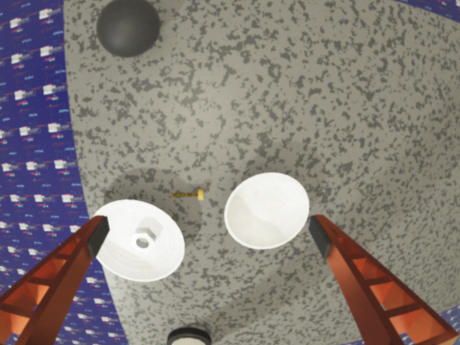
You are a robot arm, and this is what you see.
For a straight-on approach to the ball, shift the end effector 8 cm to the left and 11 cm up.
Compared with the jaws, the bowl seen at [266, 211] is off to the right.
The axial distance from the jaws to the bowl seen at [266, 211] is 23 cm.
